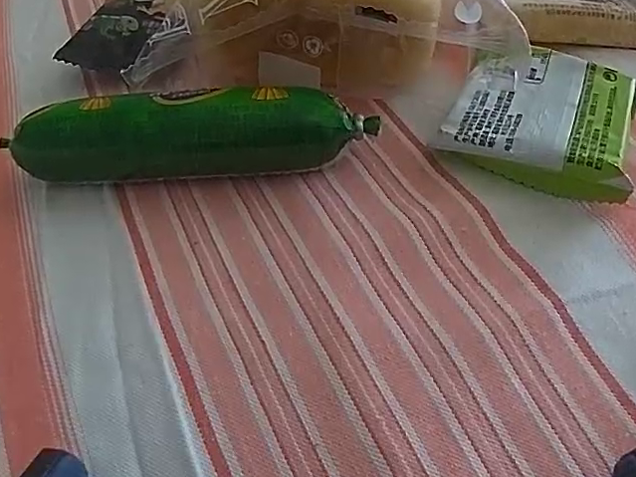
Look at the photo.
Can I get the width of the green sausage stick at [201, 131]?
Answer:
22 millimetres
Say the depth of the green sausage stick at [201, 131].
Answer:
145 millimetres
